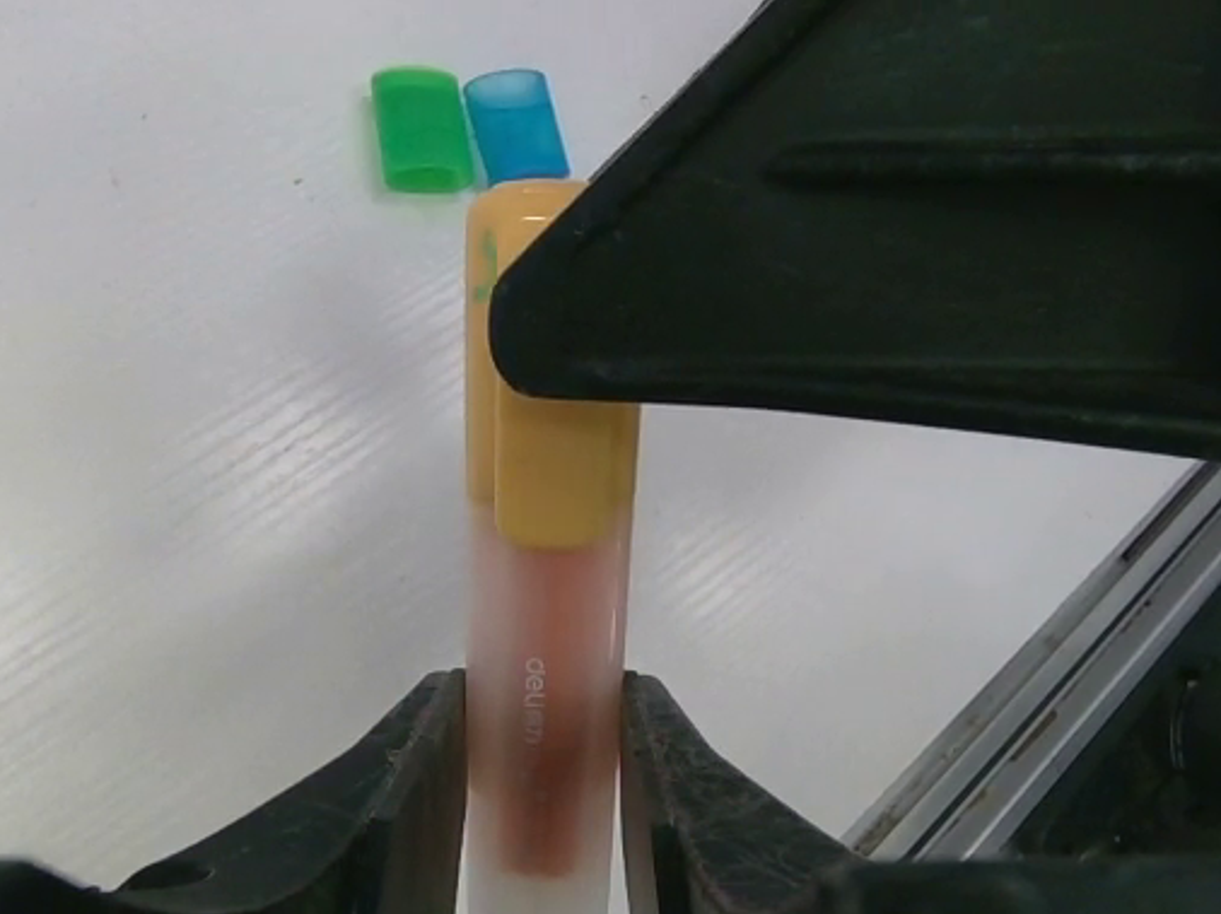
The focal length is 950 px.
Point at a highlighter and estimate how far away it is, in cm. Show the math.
Location: (551, 464)
Endpoints: (471, 514), (631, 514)
Size in the image = 631 − 471 = 160 px
Real size ≈ 2.2 cm
Distance from the camera = focal length × real size ÷ size in the image = 950 × 2.2 ÷ 160 = 13.1 cm
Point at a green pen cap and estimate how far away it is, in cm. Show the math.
Location: (421, 121)
Endpoints: (377, 136), (463, 125)
Size in the image = √((463 − 377)² + (136 − 125)²) = 87 px
Real size ≈ 2.5 cm
Distance from the camera = focal length × real size ÷ size in the image = 950 × 2.5 ÷ 87 = 27.3 cm
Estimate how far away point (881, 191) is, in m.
0.091
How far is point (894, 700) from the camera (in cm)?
32.9
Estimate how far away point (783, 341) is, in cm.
9.6
